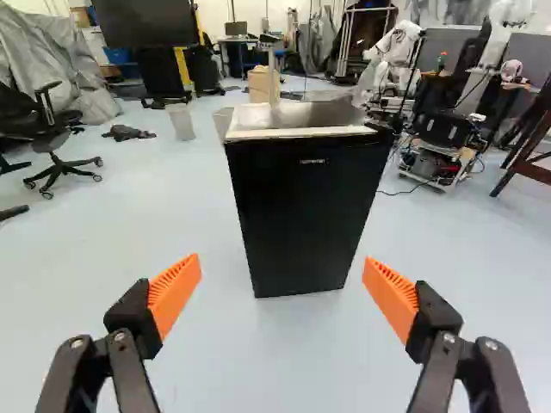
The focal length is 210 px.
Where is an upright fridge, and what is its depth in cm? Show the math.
Pixel: (306, 212)
Endpoints: (236, 203), (376, 189)
Apparent size = √((376 - 236)² + (203 - 189)²) = 141 px
Actual size ≈ 45.6 cm
Depth = focal length × actual size / apparent size = 210 × 45.6 / 141 = 67.9 cm
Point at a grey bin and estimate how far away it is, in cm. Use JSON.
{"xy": [182, 121], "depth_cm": 249.8}
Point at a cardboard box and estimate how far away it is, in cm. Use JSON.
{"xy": [263, 85], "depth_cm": 344.6}
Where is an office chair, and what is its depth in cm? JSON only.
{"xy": [54, 145], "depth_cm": 161.0}
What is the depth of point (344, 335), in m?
0.900
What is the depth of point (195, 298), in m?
1.026
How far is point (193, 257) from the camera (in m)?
0.167
